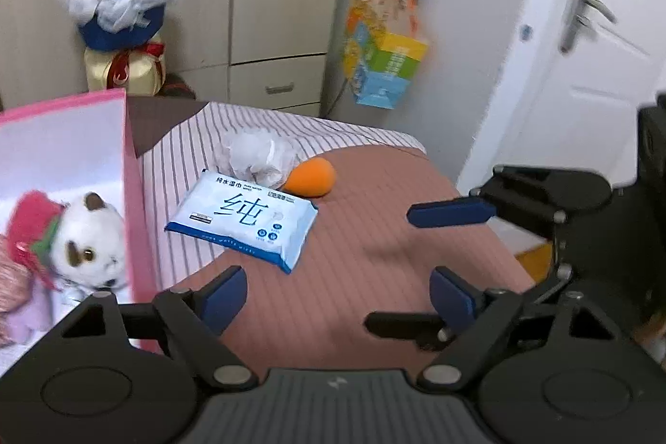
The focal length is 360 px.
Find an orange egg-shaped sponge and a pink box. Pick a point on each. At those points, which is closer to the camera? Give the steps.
Orange egg-shaped sponge: pixel (313, 176), depth ≈ 35.6 cm
Pink box: pixel (66, 148), depth ≈ 28.1 cm
Depths: 28.1 < 35.6
Answer: pink box
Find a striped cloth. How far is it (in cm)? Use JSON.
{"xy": [191, 148], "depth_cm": 39.3}
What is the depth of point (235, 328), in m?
0.25
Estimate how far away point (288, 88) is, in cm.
115.8
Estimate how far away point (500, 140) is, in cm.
73.1
